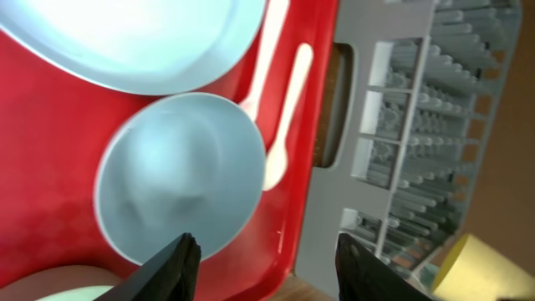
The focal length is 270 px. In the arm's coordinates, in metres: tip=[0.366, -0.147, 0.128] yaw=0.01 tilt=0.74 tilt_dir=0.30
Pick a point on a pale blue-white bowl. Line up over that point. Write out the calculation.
Pale blue-white bowl: at (180, 176)
Where the gripper would land: (143, 161)
Offset right in the image ≈ 0.029 m
Offset up in the image ≈ -0.020 m
Image right, in the arm's axes = (cos(yaw), sin(yaw)) = (cos(0.01), sin(0.01)) = (1.000, 0.010)
Image up, in the arm's axes = (-sin(yaw), cos(yaw)) = (-0.010, 1.000)
Move = offset right × image right + offset up × image up = 0.029 × (1.000, 0.010) + (-0.020) × (-0.010, 1.000) = (0.029, -0.020) m
Goal = tip + move = (0.366, -0.147) + (0.029, -0.020) = (0.395, -0.167) m
Length of the move = √(0.029² + (-0.020)²) = 0.035 m
Lined up before moving (within 0.02 m)? 0.035 ≥ 0.02, so no
